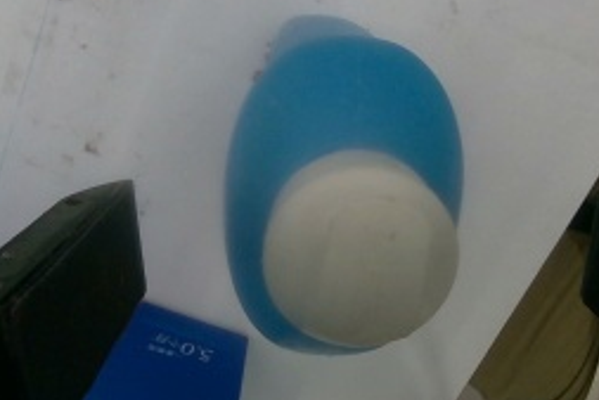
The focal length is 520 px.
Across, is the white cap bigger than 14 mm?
yes
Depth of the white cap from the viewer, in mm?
76 mm
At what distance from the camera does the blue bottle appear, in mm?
86 mm
